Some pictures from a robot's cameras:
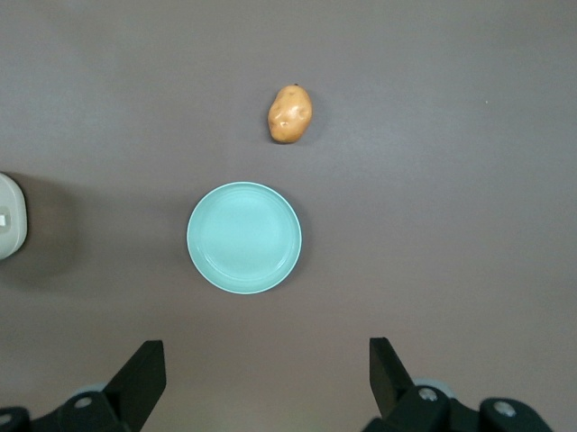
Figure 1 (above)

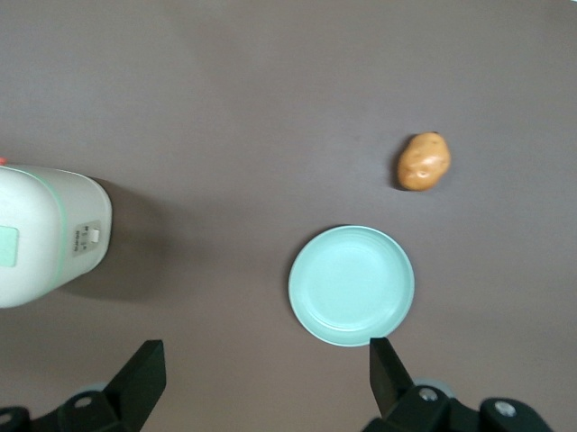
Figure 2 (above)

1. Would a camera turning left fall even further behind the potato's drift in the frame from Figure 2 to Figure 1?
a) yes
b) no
b
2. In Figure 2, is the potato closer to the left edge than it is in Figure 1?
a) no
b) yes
a
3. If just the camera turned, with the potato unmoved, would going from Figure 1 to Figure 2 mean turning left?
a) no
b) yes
b
